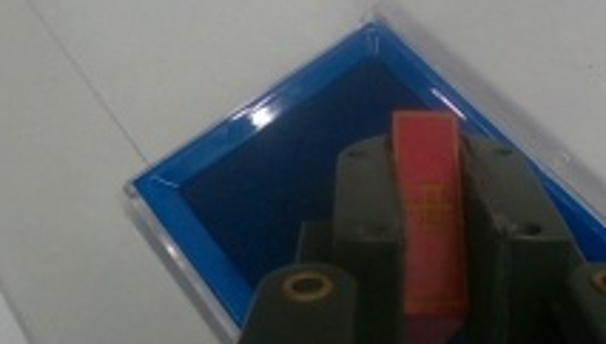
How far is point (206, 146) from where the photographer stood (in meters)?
0.165

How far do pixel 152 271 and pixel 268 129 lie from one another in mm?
48

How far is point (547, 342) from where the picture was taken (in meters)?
0.074

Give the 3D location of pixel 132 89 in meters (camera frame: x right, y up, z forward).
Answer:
(-0.052, 0.026, 0.196)

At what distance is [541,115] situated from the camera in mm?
178

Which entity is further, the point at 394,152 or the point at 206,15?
the point at 206,15

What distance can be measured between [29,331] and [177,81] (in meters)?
0.081

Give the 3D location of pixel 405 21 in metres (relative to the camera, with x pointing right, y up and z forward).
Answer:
(0.034, 0.049, 0.198)

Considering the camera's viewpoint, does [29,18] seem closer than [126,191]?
No

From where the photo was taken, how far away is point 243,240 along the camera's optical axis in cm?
15.3

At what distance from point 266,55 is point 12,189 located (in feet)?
0.271

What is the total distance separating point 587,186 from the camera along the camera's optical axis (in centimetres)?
16.6

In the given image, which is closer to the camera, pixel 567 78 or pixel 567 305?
pixel 567 305

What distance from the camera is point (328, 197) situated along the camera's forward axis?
0.512ft

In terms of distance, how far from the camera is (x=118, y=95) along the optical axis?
0.196 m

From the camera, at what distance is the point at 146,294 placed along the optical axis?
0.166 meters

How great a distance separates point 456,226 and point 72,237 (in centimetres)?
11.9
